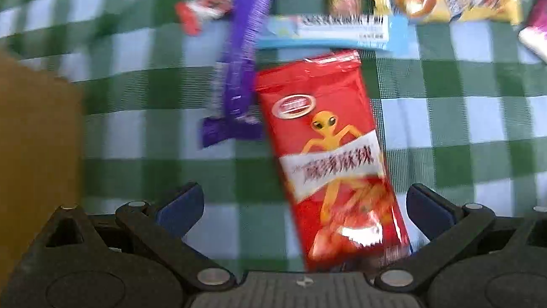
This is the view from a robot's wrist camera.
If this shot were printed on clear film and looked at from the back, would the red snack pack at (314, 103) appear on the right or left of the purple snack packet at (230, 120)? Left.
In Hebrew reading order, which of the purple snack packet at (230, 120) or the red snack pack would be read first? The red snack pack.
